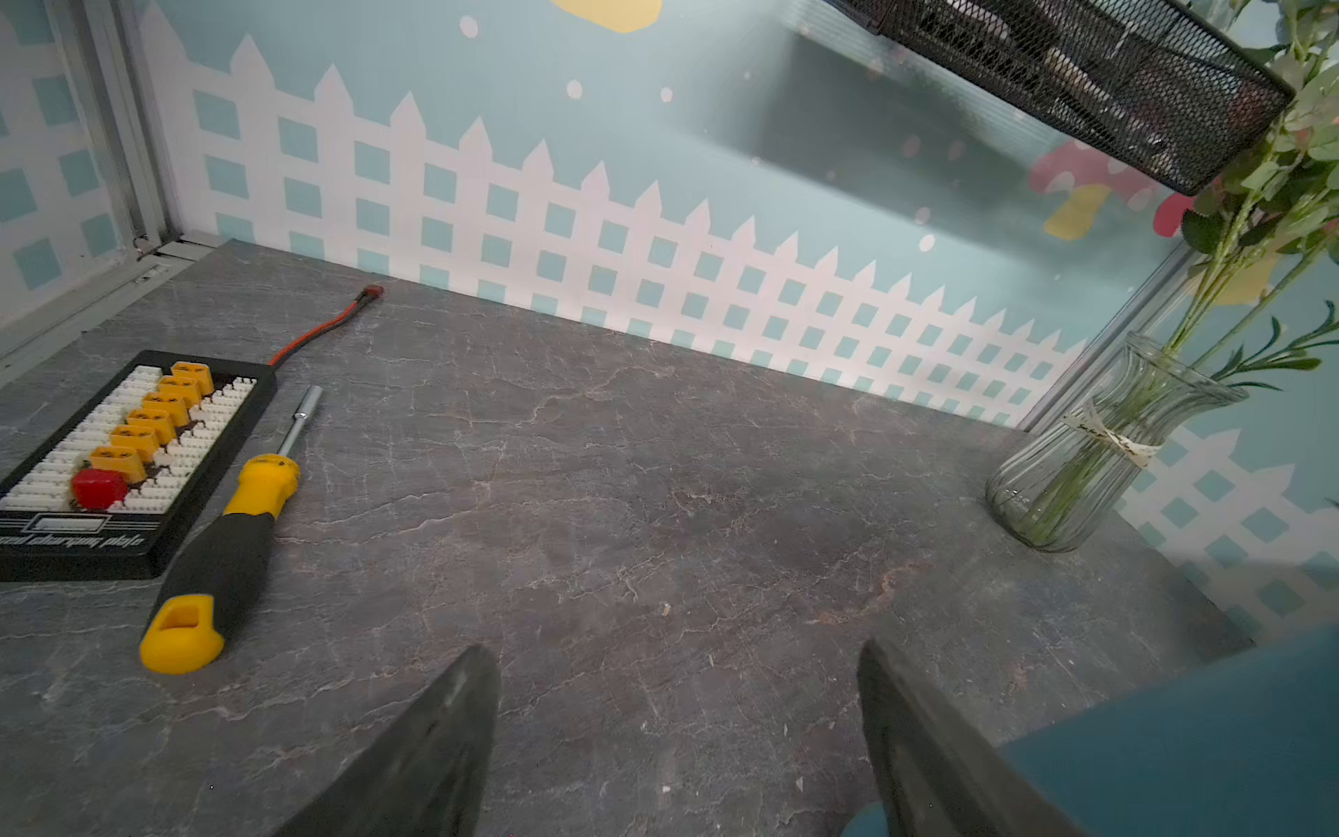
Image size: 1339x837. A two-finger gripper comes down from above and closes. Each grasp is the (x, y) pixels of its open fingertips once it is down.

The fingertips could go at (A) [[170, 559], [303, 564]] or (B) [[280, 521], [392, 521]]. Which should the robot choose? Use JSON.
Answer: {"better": "A", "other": "finger_hits_object"}

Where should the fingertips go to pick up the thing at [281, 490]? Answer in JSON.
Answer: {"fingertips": [[165, 566], [300, 560]]}

